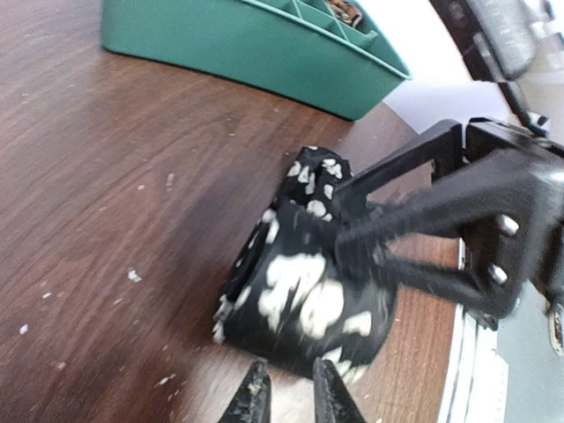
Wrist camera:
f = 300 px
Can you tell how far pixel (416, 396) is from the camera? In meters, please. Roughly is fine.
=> ~0.19 meters
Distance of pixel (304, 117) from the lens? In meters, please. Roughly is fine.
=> ~0.28 meters
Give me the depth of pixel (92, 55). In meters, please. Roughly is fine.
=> ~0.18 meters
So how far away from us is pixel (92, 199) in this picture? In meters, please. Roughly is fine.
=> ~0.14 meters
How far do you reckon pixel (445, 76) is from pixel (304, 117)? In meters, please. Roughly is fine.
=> ~0.29 meters
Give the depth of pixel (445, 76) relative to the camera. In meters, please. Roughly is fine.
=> ~0.39 meters
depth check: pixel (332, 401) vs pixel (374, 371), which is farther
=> pixel (374, 371)
